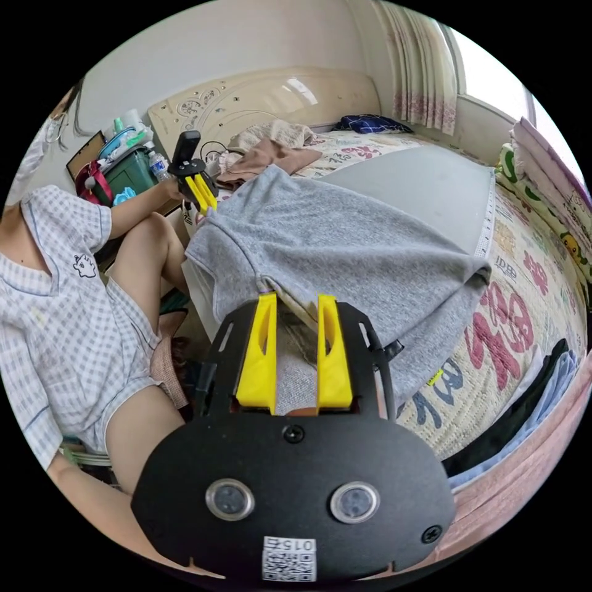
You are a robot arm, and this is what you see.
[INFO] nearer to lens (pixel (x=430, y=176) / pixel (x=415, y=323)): Pixel (x=415, y=323)
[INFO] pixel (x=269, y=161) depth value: 684 mm
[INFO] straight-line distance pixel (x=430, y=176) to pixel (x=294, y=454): 801 mm
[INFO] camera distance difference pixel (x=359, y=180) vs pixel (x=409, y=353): 254 mm
